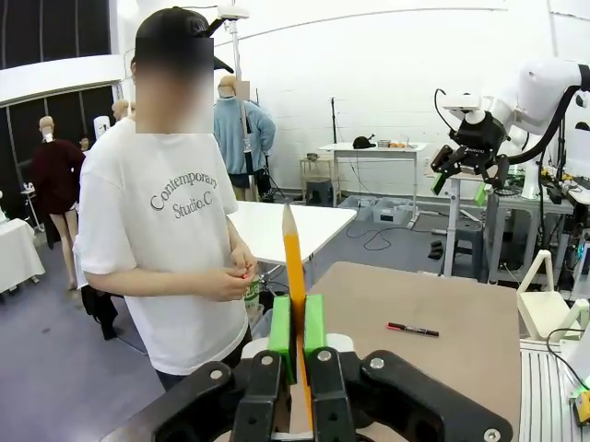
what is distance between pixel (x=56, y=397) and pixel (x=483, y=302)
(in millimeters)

about 2392 millimeters

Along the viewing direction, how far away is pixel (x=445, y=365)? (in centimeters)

about 63.9 centimeters

